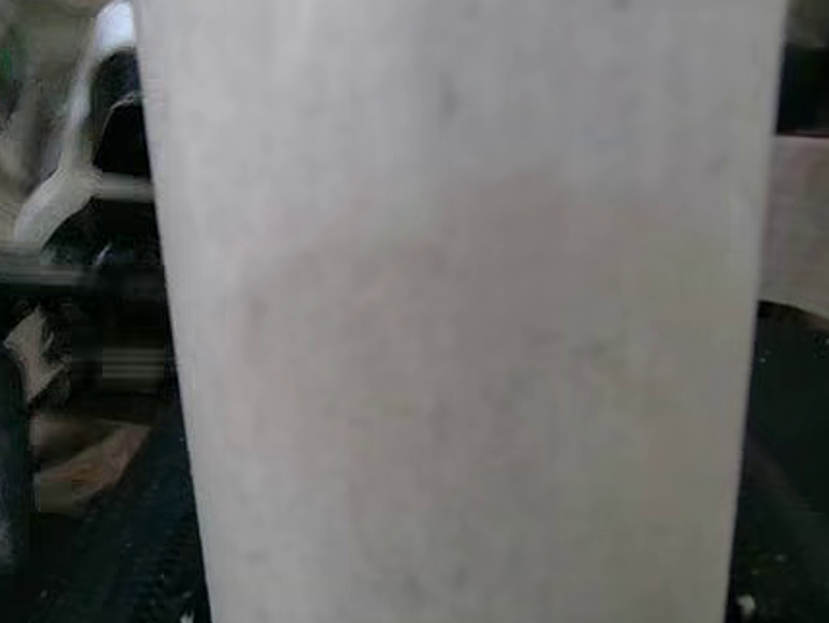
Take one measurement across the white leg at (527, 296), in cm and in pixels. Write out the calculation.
True size ≈ 4.2 cm
Edges: (169, 296), (756, 296)
Apparent size = 756 − 169 = 587 px
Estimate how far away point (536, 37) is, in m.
0.05
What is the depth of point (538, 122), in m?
0.05
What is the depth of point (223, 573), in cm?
5.7
